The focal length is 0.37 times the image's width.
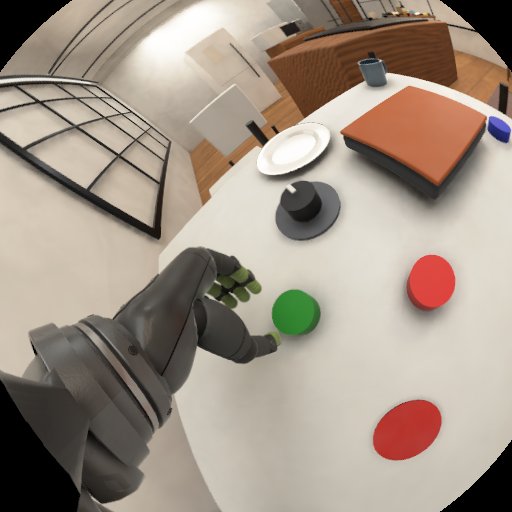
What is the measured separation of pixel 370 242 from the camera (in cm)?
20.8

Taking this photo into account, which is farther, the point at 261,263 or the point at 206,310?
the point at 261,263

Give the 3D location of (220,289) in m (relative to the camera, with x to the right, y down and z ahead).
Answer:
(-0.039, 0.036, 0.202)

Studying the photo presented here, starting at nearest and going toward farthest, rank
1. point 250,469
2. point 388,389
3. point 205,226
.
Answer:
point 388,389, point 250,469, point 205,226

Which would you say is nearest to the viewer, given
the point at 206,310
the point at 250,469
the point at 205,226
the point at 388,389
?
the point at 206,310

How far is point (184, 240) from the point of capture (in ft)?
1.581

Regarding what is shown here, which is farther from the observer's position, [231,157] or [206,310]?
[231,157]

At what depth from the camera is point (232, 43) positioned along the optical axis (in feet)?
4.885

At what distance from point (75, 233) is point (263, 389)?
901 mm

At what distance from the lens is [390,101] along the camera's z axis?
0.641ft

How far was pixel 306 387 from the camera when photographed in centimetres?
18.2

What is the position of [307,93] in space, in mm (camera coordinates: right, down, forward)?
(437, -1378, 1154)

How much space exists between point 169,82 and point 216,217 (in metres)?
4.372

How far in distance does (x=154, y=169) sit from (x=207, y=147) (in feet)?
6.377

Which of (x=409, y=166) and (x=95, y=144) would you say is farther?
(x=95, y=144)

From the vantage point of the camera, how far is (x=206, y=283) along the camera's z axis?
114mm

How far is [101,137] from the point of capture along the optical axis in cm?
108.5

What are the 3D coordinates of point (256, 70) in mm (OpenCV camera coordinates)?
(8, -2863, 1936)

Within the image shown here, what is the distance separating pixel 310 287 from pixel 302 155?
26.4 centimetres

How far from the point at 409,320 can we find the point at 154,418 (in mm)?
225

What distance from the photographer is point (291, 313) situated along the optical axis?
0.208 meters

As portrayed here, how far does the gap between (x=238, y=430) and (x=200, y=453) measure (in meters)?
0.128

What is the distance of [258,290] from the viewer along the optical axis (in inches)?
7.89
